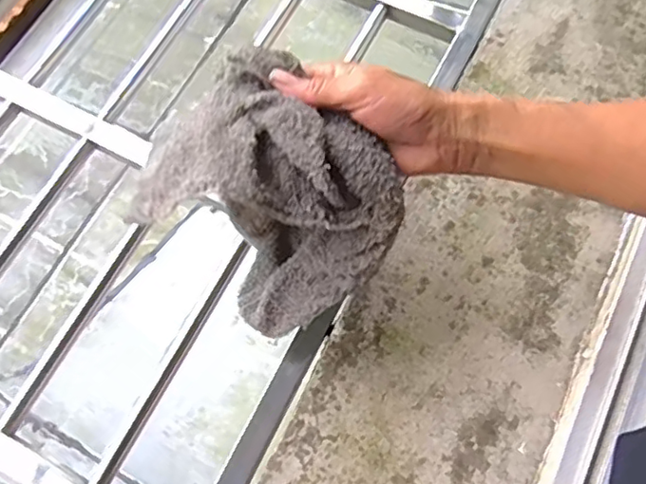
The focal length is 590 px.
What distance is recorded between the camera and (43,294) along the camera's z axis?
2583mm

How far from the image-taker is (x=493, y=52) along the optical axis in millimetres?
609

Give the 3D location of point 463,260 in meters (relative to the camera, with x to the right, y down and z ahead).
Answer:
(0.124, 0.016, 0.523)

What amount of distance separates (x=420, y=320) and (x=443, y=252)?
66 mm

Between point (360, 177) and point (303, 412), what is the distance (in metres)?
0.22

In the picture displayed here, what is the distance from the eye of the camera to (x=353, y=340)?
0.50m

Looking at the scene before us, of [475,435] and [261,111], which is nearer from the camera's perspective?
[261,111]

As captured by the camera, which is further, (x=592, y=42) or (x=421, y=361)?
(x=592, y=42)

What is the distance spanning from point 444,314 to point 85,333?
2.33 m

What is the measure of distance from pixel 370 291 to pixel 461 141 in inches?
7.53

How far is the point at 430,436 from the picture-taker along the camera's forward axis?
1.549 ft

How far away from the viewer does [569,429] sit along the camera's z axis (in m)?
0.46

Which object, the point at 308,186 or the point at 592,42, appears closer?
the point at 308,186

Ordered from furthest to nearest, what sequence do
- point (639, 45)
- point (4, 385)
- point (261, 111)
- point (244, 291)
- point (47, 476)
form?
point (4, 385)
point (639, 45)
point (47, 476)
point (244, 291)
point (261, 111)

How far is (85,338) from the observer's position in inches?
99.28

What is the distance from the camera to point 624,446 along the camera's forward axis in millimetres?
373

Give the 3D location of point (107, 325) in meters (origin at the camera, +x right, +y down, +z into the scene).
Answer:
(-0.926, 0.362, 2.534)

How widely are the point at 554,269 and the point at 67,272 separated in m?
2.54

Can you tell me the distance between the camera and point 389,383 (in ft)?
1.60

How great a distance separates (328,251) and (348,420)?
0.16 meters

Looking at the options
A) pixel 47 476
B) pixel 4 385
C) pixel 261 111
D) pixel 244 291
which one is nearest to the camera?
pixel 261 111

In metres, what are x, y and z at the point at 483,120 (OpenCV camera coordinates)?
(0.097, -0.074, 0.357)

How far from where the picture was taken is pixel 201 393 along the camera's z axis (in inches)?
91.69
